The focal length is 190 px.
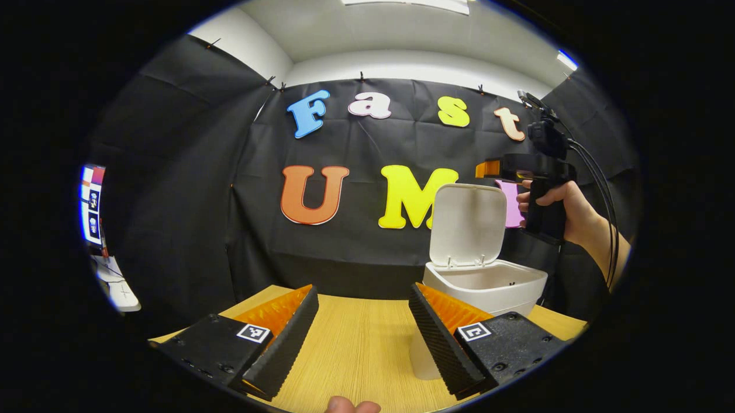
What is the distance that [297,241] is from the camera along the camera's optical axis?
2.320 ft

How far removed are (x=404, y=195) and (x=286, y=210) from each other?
1.630ft

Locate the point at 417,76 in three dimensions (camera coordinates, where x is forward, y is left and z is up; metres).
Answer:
(0.856, -0.307, 0.917)

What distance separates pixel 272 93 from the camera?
816mm

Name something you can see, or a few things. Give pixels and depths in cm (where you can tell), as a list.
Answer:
- wooden table (356,342): 35.7 cm
- white desk (119,288)
- white garbage bin (486,290)
- monitor (92,207)

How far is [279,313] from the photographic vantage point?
0.285 feet

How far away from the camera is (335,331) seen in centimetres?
39.7

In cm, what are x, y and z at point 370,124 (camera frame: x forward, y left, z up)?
(81.0, -1.4, 44.5)

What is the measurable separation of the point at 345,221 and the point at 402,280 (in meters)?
0.347

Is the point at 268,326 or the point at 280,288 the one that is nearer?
the point at 268,326

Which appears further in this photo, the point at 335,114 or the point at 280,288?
the point at 335,114

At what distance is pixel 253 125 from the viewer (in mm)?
749

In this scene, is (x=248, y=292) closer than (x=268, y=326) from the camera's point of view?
No

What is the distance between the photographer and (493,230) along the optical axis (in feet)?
1.122

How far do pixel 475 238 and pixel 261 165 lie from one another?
0.865 m

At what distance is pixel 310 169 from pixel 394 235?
48.1cm

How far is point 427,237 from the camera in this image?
27.73 inches

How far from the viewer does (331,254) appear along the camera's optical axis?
69.1cm
